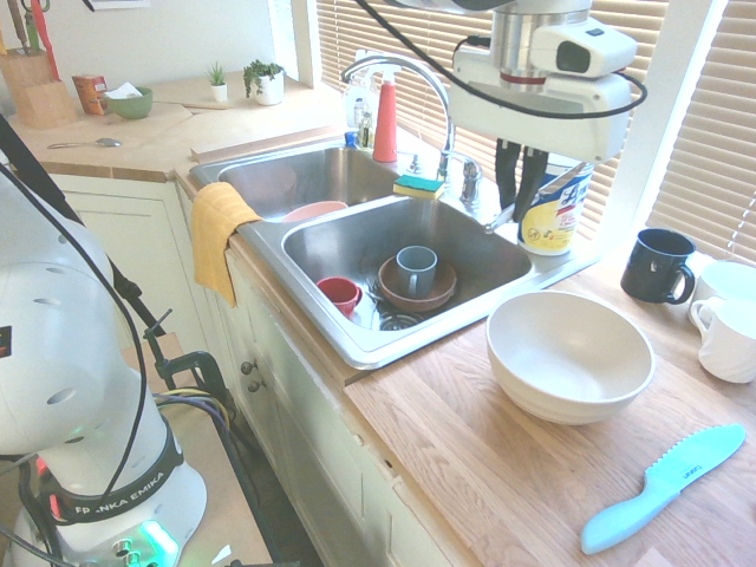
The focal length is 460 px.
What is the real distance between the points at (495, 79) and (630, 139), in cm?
14.5
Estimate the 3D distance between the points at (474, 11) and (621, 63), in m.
0.127
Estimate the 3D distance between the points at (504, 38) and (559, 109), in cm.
8.2
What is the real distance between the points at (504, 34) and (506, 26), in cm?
0.7
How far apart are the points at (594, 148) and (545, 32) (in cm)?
11.0
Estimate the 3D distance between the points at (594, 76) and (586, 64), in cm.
1.4
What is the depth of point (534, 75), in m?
0.430
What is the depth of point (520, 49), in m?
0.412
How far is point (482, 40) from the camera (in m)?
0.482
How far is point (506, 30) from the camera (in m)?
0.416
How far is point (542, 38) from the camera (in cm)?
39.6
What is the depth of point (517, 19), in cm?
40.2
